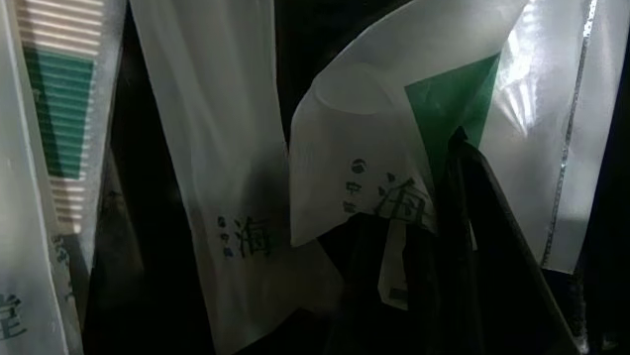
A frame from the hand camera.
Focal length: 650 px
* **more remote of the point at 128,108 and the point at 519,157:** The point at 128,108.
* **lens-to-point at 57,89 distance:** 6.1 inches.
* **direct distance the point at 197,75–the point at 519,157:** 2.8 inches.
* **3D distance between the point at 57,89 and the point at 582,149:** 4.7 inches.
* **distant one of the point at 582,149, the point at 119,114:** The point at 119,114.
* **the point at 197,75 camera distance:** 5.7 inches.
